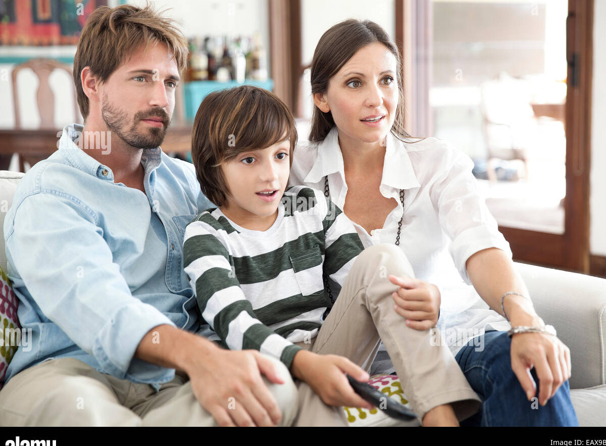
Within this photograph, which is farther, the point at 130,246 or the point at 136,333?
the point at 130,246

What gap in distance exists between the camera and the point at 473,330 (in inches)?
54.6

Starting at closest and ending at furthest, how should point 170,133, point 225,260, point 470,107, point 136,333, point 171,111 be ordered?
point 136,333
point 225,260
point 171,111
point 170,133
point 470,107

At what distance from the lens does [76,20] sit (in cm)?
454

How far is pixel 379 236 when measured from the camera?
5.00ft

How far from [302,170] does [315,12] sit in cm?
381

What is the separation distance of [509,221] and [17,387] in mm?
3271

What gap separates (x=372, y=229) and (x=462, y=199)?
239mm

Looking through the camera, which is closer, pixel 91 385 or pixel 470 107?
pixel 91 385

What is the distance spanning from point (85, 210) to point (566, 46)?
2802 millimetres

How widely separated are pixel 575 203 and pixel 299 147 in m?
2.15

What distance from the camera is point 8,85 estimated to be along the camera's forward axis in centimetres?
442

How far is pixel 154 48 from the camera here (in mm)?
1436

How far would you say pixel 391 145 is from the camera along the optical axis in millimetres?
1599

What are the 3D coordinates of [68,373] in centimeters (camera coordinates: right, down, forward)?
(-42, 27, 113)

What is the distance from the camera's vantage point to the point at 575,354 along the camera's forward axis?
1.36 m

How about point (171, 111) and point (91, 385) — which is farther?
point (171, 111)

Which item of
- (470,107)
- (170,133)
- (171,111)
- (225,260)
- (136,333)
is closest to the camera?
(136,333)

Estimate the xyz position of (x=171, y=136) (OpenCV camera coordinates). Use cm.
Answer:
(-64, -42, 311)

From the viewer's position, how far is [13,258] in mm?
1211

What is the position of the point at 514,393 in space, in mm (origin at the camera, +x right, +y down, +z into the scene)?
(366, 295, 1096)

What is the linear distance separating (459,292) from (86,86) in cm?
100
